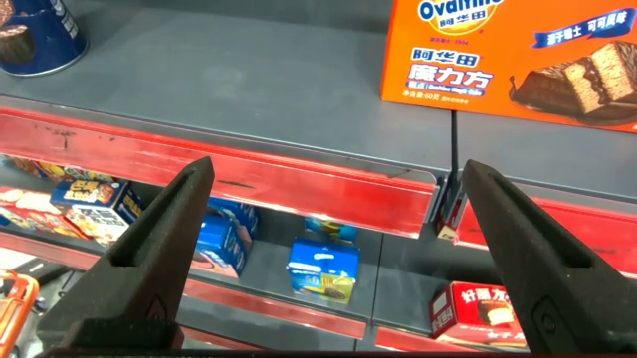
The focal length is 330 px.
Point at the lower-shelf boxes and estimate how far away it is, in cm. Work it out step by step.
Pixel: (323, 270)
Opposite edges: (287, 263), (357, 276)
Size in the image = sqrt((357 - 287)^2 + (276 - 263)^2) = 71 px
Real size ≈ 10.6 cm
Distance from the camera = focal length * real size / size in the image = 330 * 10.6 / 71 = 49.3 cm
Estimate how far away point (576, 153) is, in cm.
21.8
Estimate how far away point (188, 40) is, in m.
0.292
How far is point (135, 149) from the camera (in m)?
0.239
